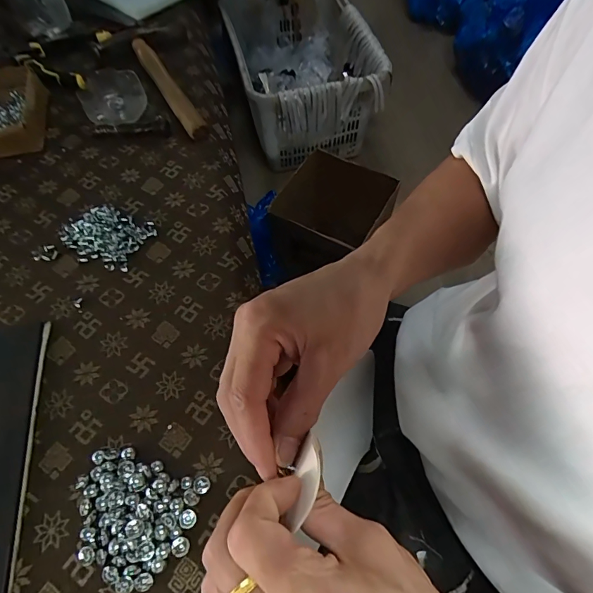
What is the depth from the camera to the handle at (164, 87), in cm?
51.4
